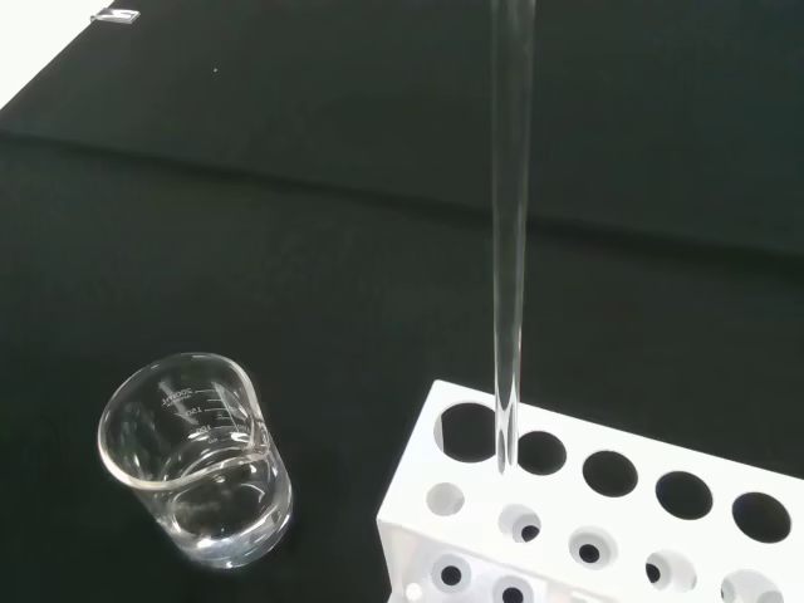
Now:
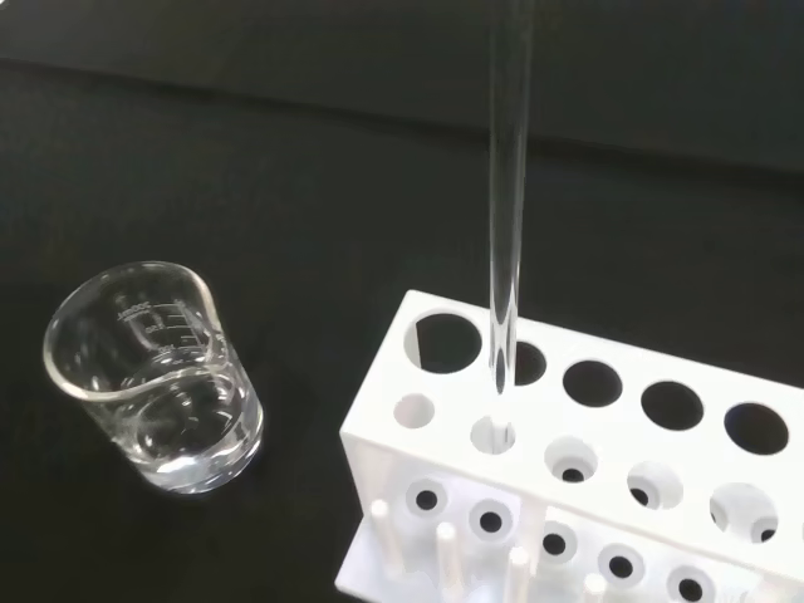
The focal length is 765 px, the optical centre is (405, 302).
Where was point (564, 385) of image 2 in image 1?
[584, 474]
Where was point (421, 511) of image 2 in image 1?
[446, 587]
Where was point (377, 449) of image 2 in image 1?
[410, 534]
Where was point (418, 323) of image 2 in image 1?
[445, 412]
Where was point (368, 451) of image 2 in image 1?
[401, 535]
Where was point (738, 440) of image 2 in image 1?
[744, 528]
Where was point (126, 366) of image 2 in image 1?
[166, 444]
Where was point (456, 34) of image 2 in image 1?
[467, 114]
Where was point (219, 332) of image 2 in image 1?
[259, 419]
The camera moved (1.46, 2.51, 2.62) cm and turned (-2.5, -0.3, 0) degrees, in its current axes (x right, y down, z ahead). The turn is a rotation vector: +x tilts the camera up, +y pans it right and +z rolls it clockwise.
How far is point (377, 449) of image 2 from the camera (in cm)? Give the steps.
Same point in image 1: (410, 534)
Lens distortion: small
With the camera's turn undone = (410, 534) rotated by (2.5, 0.3, 0) degrees = (414, 498)
Parallax in y = 498 - 449 = 49 px
Pixels from centre = 498 - 302 = 196 px
Depth = (focal length · move down - pixels from centre · move ahead) / parallax = (765 · 2.51 - 196 · 2.62) / 49 = (1920.15 - 513.52) / 49 = 1406.63 / 49 = 28.7 cm
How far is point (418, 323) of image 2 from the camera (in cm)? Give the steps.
Same point in image 1: (445, 412)
Lens distortion: small
With the camera's turn undone = (445, 412) rotated by (2.5, 0.3, 0) degrees = (449, 378)
Parallax in y = 378 - 323 = 55 px
Pixels from centre = 378 - 302 = 76 px
Depth = (focal length · move down - pixels from centre · move ahead) / parallax = (765 · 2.51 - 76 · 2.62) / 55 = (1920.15 - 199.12) / 55 = 1721.03 / 55 = 31.3 cm
